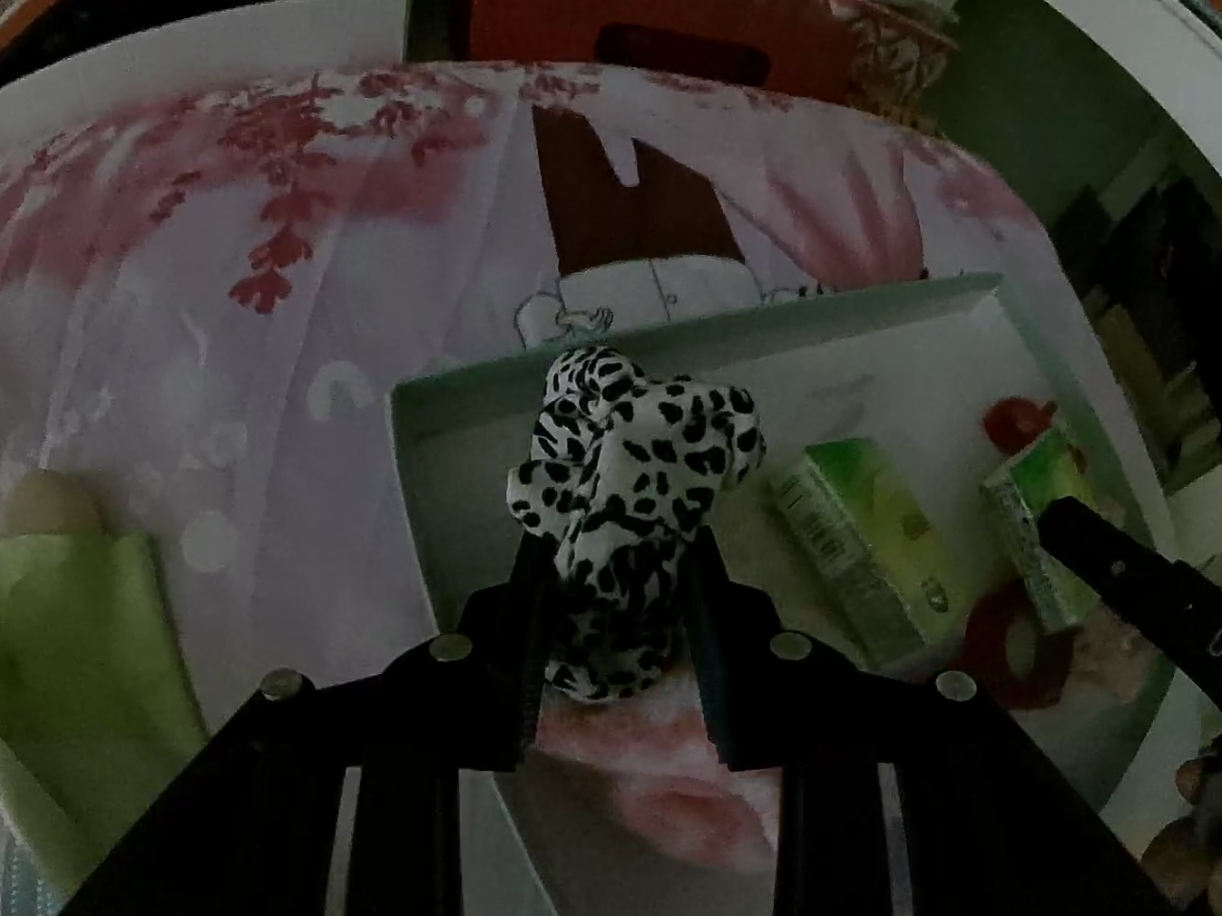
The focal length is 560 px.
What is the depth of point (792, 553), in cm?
15.3
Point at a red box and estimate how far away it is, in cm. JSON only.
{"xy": [633, 4], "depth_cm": 32.0}
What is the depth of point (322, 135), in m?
0.208
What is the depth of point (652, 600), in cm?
10.2
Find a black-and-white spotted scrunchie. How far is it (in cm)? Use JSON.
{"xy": [633, 494], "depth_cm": 10.0}
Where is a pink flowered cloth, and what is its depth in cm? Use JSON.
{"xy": [252, 340], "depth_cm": 15.5}
